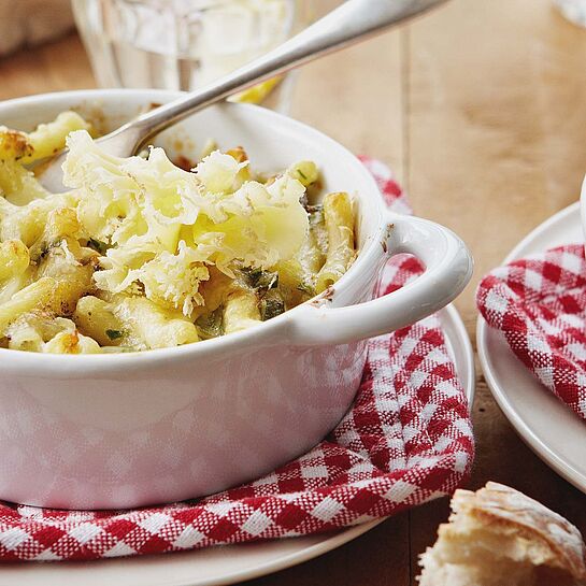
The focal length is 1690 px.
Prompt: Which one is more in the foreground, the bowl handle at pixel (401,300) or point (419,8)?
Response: bowl handle at pixel (401,300)

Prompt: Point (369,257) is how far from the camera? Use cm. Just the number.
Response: 54.5

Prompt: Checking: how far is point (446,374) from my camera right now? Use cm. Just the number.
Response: 58.4

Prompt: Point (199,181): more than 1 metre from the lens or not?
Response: no

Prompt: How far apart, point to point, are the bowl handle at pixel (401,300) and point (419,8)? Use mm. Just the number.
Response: 194

